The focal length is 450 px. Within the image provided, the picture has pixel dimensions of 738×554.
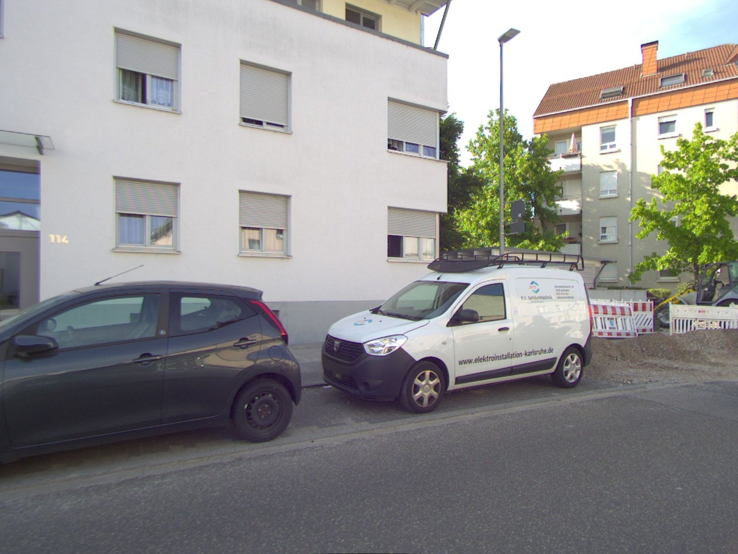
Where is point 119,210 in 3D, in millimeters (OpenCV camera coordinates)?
(-4959, -1257, 9004)

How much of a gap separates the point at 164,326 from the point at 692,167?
2618 centimetres

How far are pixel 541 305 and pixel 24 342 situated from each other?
5.96 metres

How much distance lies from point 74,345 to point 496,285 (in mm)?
5114

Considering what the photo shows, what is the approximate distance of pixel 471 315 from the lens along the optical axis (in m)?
5.74

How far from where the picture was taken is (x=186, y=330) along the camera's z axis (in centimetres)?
397

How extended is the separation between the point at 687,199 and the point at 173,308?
90.2ft

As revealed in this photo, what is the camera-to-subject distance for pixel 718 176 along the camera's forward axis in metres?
23.2

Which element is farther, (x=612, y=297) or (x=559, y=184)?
(x=559, y=184)

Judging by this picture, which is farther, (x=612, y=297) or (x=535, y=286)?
(x=612, y=297)

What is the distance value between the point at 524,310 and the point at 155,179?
7386mm

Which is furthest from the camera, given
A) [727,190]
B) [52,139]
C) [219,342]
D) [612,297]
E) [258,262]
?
[727,190]

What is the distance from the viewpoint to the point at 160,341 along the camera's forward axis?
3829 millimetres

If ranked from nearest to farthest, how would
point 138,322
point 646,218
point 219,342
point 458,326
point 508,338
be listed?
point 219,342 < point 138,322 < point 458,326 < point 508,338 < point 646,218

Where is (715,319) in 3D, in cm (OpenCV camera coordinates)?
(939, 110, 1232)

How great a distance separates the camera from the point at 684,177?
23.1m

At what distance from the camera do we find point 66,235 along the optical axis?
8.22 m

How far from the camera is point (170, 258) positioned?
9136mm

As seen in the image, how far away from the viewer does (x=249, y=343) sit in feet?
13.9

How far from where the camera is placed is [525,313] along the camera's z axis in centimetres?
637

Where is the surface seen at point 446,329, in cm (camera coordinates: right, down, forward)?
(95, 63, 557)

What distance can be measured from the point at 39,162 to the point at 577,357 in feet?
31.6

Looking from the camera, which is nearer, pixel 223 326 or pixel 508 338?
pixel 223 326
